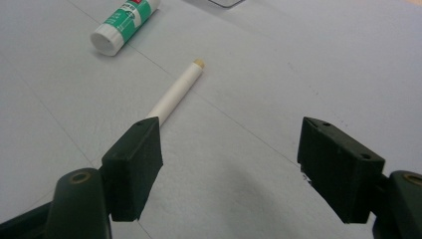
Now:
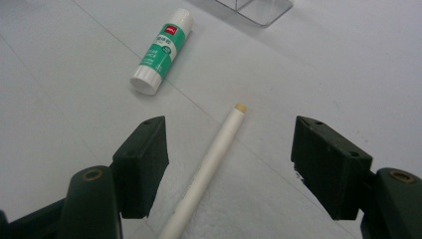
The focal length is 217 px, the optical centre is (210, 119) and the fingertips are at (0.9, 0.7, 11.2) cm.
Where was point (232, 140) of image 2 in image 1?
[187, 91]
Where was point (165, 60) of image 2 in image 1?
[129, 24]
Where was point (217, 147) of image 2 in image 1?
[171, 93]
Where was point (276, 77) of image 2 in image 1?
[235, 44]
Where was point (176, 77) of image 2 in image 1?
[139, 43]
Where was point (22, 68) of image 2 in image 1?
out of view
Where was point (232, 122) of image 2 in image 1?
[189, 73]
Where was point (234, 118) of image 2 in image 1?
[192, 69]
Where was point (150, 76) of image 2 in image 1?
[111, 33]
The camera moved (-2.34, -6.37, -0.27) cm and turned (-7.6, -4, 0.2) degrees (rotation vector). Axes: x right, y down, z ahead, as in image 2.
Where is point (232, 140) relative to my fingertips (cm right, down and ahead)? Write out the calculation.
Match in image 1: (187, 91)
Lens distortion: small
Without the rotation = (187, 91) rotated by (7.6, 4, -0.2) degrees = (202, 61)
Disparity in y = 61 - 140 = -79 px
Pixels from centre = 61 - 119 = -58 px
Depth = (focal length * move down - pixels from centre * move ahead) / disparity = (217 * (-6.37) - (-58) * (-0.27)) / (-79) = (-1382.29 - 15.66) / (-79) = -1397.95 / (-79) = 17.7 cm
Right of the camera = (x - centre x) * depth / focal length = (232 - 210) * 17.7 / 217 = 1.8 cm
Down from the camera = (y - centre y) * depth / focal length = (140 - 119) * 17.7 / 217 = 1.7 cm
Offset = (right, down, depth) - fingertips = (1.8, 1.7, 17.7) - (0.9, 0.7, 11.2) = (0.9, 1.0, 6.5) cm
Is that point where the fingertips would close? no
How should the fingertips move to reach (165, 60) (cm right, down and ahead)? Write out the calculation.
Match in image 1: (129, 24)
Lens distortion: small
Without the rotation = (129, 24) rotated by (7.6, 4, -0.2) degrees = (140, -9)
Disparity in y = -9 - 60 = -69 px
Pixels from centre = -9 - 119 = -128 px
Depth = (focal length * move down - pixels from centre * move ahead) / disparity = (217 * (-6.37) - (-128) * (-0.27)) / (-69) = (-1382.29 - 34.56) / (-69) = -1416.85 / (-69) = 20.5 cm
Right of the camera = (x - centre x) * depth / focal length = (165 - 210) * 20.5 / 217 = -4.3 cm
Down from the camera = (y - centre y) * depth / focal length = (60 - 119) * 20.5 / 217 = -5.6 cm
Offset = (right, down, depth) - fingertips = (-4.3, -5.6, 20.5) - (0.9, 0.7, 11.2) = (-5.2, -6.3, 9.3) cm
Is that point where the fingertips would close? no
